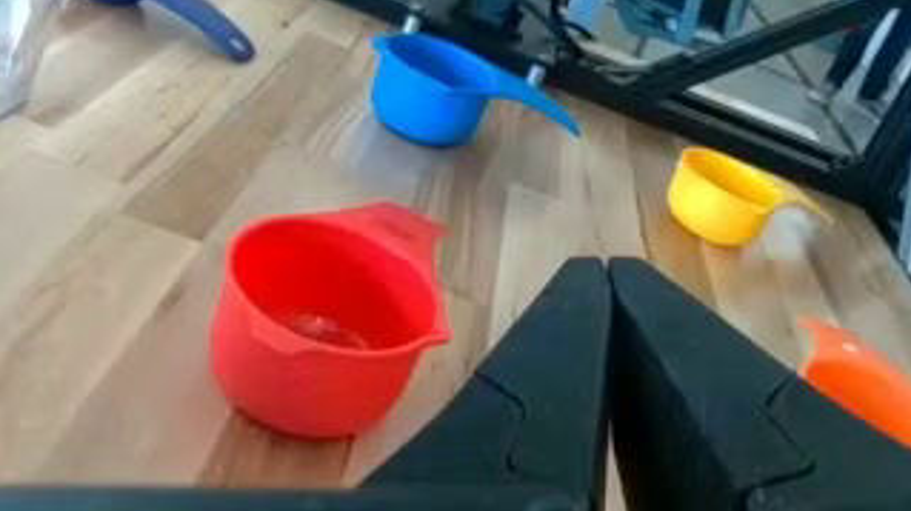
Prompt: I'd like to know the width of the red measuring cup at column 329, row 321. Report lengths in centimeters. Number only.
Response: 8.1

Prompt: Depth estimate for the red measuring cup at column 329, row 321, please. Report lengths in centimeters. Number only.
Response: 36.4

